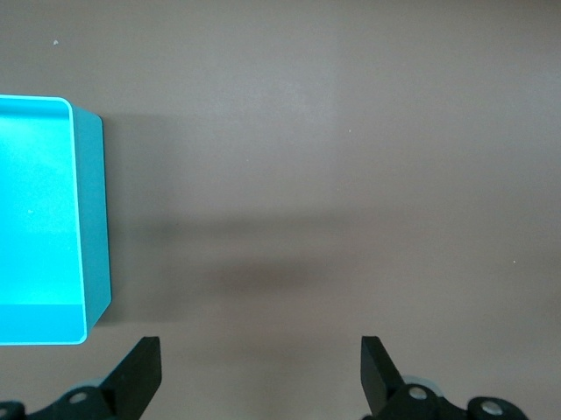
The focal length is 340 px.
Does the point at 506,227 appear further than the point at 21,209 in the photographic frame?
Yes

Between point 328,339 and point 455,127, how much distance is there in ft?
1.363

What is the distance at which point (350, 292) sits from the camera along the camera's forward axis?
0.582 metres

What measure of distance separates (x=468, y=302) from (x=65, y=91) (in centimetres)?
74.0

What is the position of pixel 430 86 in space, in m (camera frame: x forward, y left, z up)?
(0.528, -0.231, 0.200)

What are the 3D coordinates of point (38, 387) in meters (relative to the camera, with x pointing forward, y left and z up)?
(0.574, 0.417, -0.296)

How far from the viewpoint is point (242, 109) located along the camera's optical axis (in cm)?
51.4

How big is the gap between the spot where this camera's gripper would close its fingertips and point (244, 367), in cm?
48.1

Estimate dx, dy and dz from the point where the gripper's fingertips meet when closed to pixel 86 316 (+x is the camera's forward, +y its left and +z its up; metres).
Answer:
(0.287, 0.254, -0.075)

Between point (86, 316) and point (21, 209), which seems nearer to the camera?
point (86, 316)

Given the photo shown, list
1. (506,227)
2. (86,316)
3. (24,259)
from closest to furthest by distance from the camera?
(86,316) < (24,259) < (506,227)

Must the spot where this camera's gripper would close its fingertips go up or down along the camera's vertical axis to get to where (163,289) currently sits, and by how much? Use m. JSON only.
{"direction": "down", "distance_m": 0.062}

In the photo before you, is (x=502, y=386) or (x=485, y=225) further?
(x=502, y=386)

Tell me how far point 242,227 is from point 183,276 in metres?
0.127

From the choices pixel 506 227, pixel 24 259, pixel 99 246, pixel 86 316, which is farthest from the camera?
pixel 506 227

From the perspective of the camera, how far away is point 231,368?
59.3 centimetres

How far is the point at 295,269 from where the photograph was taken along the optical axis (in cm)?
56.8

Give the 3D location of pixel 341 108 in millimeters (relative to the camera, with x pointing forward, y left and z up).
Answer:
(524, -90, 164)

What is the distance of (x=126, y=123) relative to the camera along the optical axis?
0.506 metres

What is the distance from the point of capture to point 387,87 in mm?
524

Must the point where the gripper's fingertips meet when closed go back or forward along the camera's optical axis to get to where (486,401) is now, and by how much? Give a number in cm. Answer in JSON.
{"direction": "back", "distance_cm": 6.6}

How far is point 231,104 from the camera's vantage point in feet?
1.680

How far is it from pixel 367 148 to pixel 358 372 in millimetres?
398

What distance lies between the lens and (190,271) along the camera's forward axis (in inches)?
21.88

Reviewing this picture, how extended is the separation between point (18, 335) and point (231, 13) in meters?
0.547

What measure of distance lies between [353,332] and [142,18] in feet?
1.966

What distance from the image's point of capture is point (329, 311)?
1.922ft
